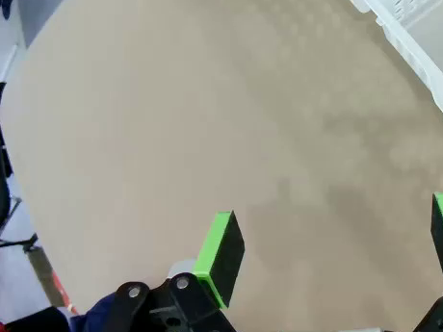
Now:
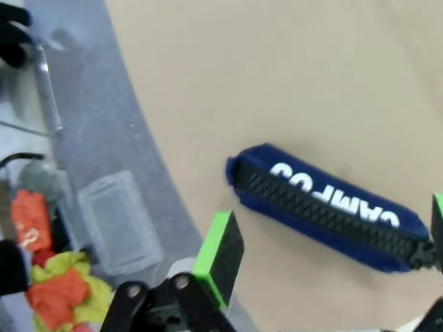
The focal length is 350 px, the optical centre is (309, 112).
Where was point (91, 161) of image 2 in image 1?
hidden
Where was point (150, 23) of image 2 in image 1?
[30, 137]
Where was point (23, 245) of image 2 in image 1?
[68, 306]
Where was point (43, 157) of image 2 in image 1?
hidden
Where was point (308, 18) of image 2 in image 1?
[153, 108]
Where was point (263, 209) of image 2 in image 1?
out of view
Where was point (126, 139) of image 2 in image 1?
hidden
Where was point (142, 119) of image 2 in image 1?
hidden
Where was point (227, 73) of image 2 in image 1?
[90, 192]
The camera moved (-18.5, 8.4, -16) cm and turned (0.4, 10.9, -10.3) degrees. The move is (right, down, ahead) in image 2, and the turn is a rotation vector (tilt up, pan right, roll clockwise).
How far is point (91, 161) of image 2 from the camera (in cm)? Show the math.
Match in image 1: hidden, so can't triangulate
Depth by eye ≈ 128.1 cm
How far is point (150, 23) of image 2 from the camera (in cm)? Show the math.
Match in image 1: (30, 137)
Lens distortion: too large to triangulate
Depth by eye ≈ 41.8 cm
